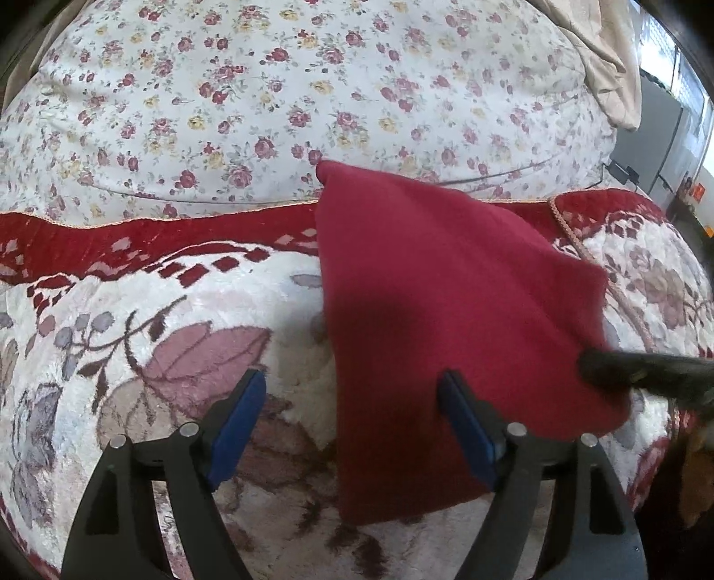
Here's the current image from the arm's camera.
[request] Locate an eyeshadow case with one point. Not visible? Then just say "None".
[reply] None
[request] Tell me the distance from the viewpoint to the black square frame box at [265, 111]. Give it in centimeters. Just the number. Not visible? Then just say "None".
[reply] None
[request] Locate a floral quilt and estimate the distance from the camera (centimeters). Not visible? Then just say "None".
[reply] [268, 89], 27.0 centimeters
